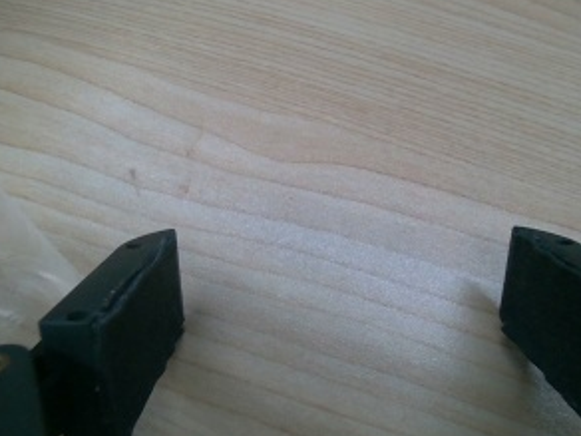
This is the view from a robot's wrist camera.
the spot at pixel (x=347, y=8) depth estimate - 16.0 centimeters
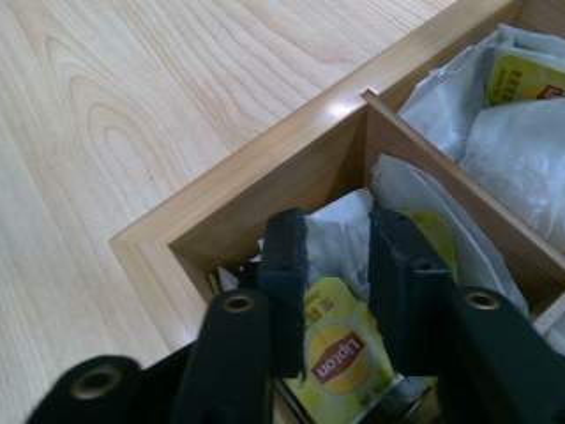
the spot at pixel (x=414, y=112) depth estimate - 11.8 centimeters
